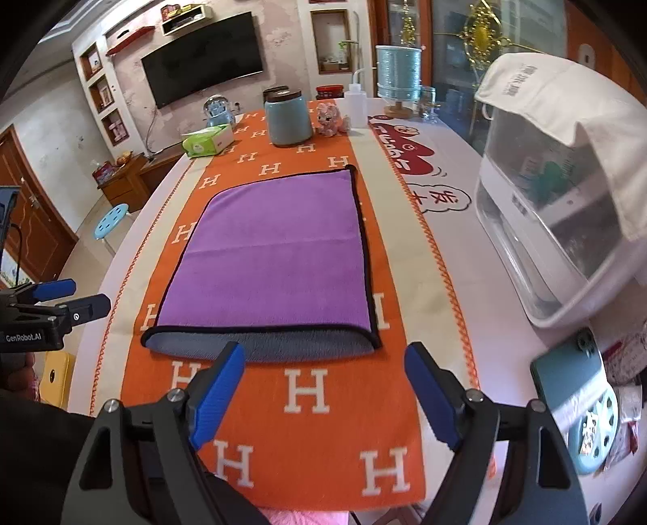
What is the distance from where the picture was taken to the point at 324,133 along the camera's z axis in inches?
22.65

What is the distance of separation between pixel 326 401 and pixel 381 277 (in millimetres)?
160

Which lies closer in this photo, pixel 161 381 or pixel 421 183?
pixel 161 381

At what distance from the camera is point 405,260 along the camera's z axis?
312mm

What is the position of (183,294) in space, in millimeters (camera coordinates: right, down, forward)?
(-201, 23, 312)

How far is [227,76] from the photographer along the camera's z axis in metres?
1.484

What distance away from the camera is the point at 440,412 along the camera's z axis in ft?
0.233

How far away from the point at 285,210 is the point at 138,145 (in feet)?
8.843

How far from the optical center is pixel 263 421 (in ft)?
0.698

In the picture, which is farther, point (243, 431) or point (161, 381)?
point (161, 381)

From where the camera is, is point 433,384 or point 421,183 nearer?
point 433,384

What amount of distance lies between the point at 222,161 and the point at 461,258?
0.598m

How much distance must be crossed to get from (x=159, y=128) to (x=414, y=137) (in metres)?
2.552

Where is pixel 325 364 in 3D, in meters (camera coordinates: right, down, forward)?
(0.001, 0.090, 0.244)

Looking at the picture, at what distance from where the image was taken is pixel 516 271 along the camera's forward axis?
26.3cm

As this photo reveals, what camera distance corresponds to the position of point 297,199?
403 mm

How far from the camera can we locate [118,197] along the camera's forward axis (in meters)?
1.802

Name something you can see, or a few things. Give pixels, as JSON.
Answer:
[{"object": "phone", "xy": [566, 383]}, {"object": "white appliance", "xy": [563, 210]}]
